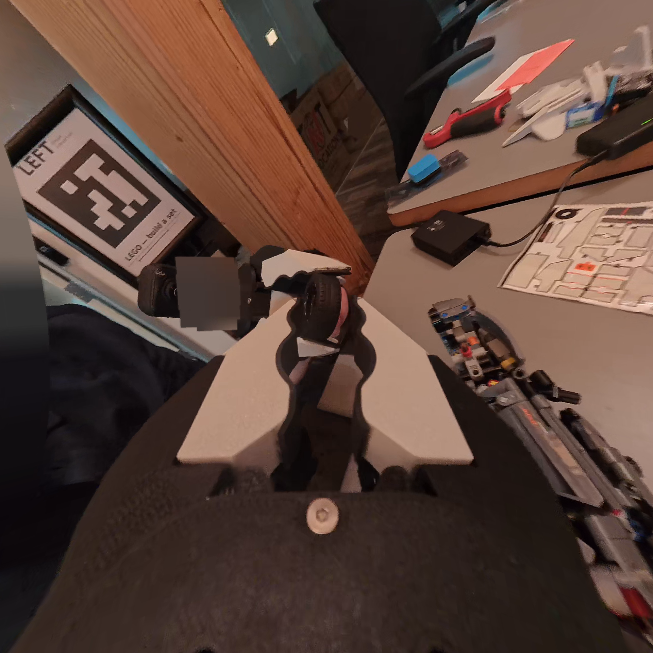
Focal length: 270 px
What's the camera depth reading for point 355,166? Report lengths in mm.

2979

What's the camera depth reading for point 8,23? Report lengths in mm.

1243

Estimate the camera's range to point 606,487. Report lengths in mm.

125

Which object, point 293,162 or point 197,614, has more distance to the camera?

point 293,162

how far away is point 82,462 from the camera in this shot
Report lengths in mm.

295

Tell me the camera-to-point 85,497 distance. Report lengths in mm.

284

